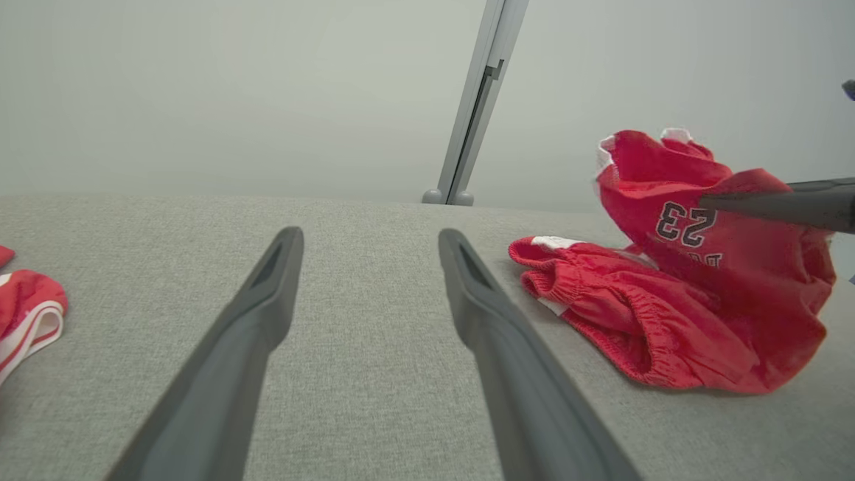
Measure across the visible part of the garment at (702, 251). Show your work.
Real span ≈ 15.7 cm
Edges: (612, 359), (768, 174)
Span in pixels = sqrt((768 - 612)^2 + (359 - 174)^2) = 242 px
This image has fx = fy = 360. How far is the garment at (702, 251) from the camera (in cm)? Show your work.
Distance from the camera = focal length * real span / span in pixels = 360 * 15.7 / 242 = 23.4 cm
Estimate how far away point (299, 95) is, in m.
0.608
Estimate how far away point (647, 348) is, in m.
0.233
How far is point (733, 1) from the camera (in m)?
0.596
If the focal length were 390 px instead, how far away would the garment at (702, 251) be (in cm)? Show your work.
Distance from the camera = focal length * real span / span in pixels = 390 * 15.7 / 242 = 25.3 cm
